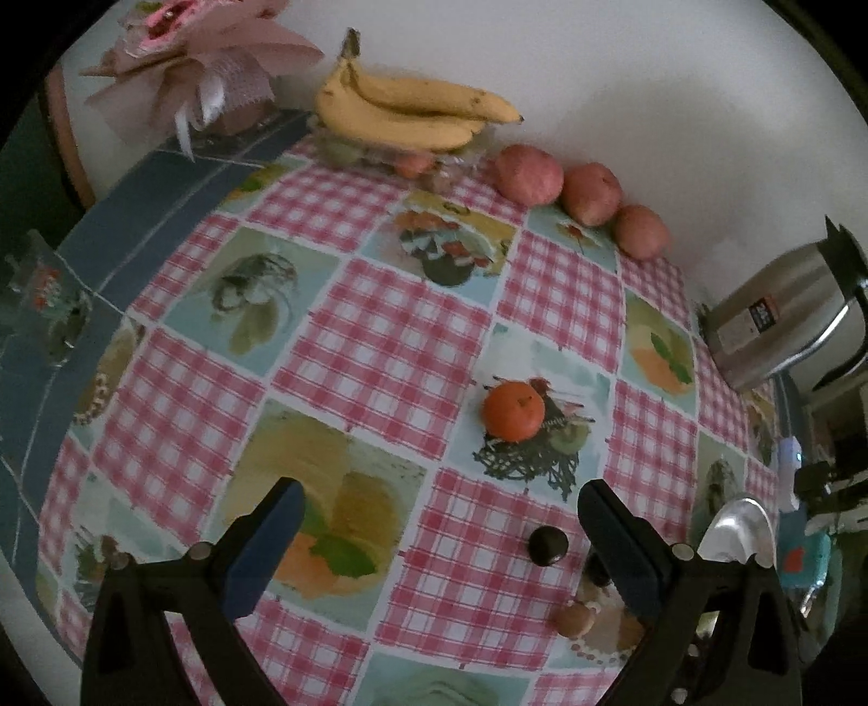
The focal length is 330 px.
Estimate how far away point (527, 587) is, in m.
0.186
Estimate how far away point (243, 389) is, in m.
0.195
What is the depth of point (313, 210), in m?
0.262
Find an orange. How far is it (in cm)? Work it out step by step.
Location: (514, 408)
Edges: (482, 411), (544, 411)
Apparent size = 544 − 482 = 62 px
Actual size ≈ 4.0 cm
Depth = focal length × actual size / apparent size = 330 × 4.0 / 62 = 21.3 cm
